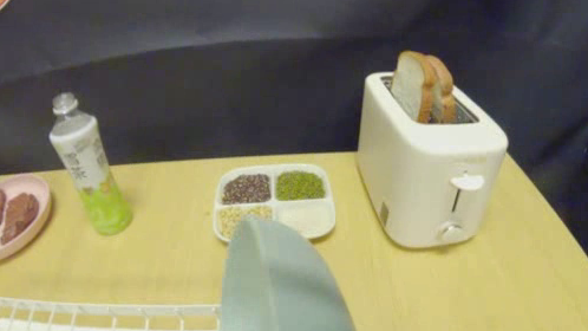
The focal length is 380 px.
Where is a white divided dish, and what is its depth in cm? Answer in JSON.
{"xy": [276, 202], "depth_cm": 51.7}
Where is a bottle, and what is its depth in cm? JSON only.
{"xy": [90, 169], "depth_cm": 39.1}
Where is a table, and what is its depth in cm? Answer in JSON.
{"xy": [477, 310], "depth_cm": 40.4}
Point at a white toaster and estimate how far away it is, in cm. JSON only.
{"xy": [431, 169], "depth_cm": 39.0}
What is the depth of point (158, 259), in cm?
42.9
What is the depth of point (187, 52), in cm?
53.9
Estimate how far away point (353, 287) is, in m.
0.424
